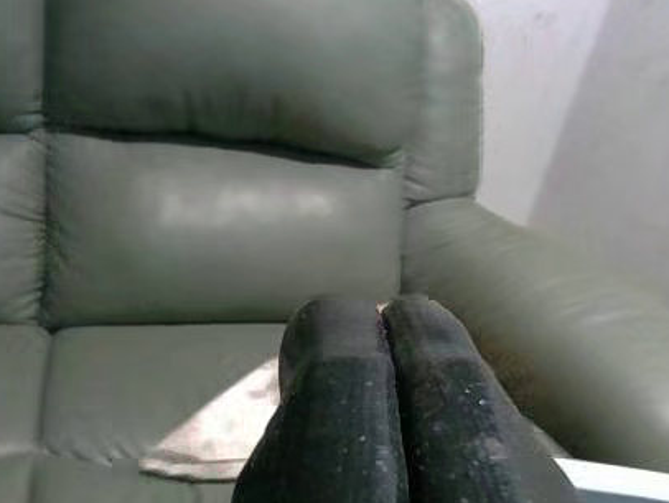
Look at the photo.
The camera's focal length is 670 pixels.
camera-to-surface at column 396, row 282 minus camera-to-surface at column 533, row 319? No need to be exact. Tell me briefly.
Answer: Roughly 19 cm.
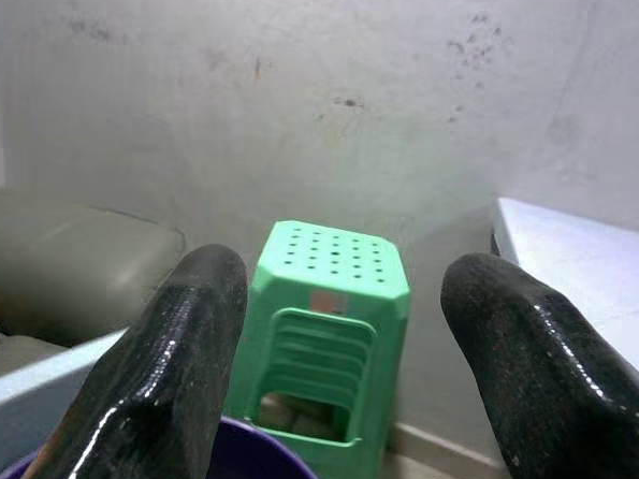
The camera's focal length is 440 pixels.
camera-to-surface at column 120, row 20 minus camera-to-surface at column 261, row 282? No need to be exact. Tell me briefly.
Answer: Roughly 28 cm.
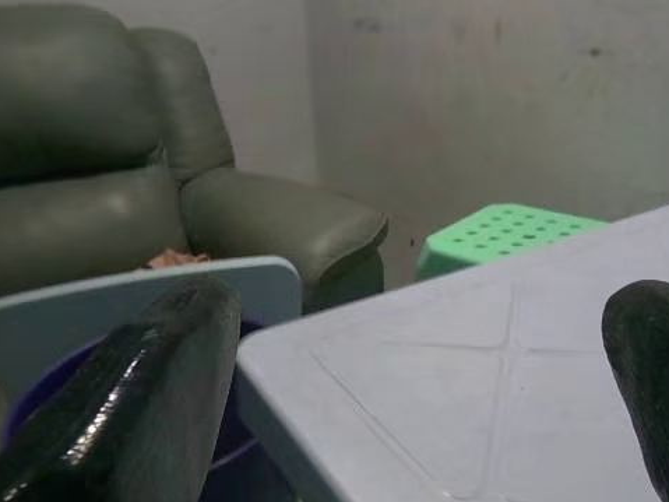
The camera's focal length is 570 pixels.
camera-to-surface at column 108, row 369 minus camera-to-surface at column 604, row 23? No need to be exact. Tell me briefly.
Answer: Roughly -80 cm.
